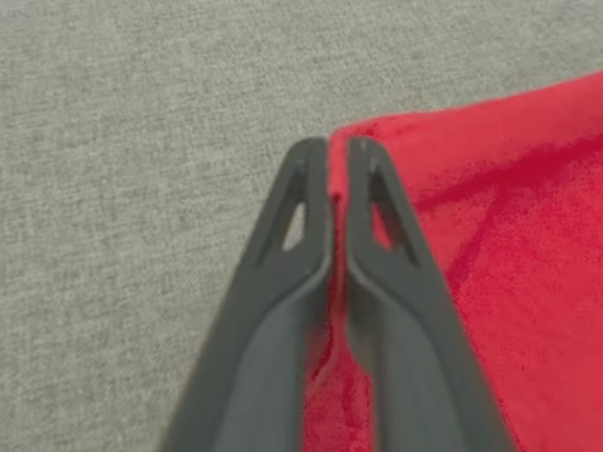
Query: Which one is more distant from the lens: the spot at pixel [534, 399] or the spot at pixel [92, 149]?
Result: The spot at pixel [92, 149].
Query: Please give distance of the spot at pixel [563, 173] from the spot at pixel [12, 142]. (in cm)
Result: 13.3 centimeters.
Query: Looking at this photo, what's the depth of the spot at pixel [393, 92] (cm)?
Result: 17.9 centimeters.
Query: How far from the camera would you say the spot at pixel [72, 183] is (cm)?
Result: 16.7 centimeters.
Query: At what distance from the camera does the spot at pixel [12, 142] appear (cm)?
Result: 17.5 centimeters.
Query: Tell me the distance from the viewpoint to the spot at pixel [563, 173]. (in cm)
Result: 15.8 centimeters.
